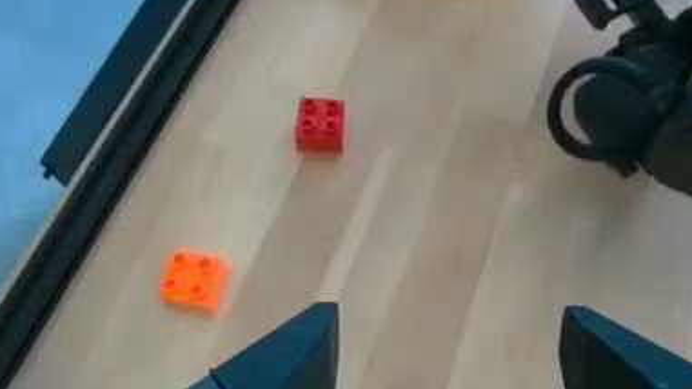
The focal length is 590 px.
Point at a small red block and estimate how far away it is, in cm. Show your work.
Location: (320, 122)
Endpoints: (319, 97), (319, 153)
Apparent span = 153 − 97 = 56 px
Real span ≈ 4.0 cm
Distance = focal length × real span / apparent span = 590 × 4.0 / 56 = 42.1 cm
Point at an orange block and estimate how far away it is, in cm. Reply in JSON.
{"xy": [191, 277], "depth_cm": 35.9}
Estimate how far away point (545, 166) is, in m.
0.426
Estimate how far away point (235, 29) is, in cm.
45.3
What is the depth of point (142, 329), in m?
0.364
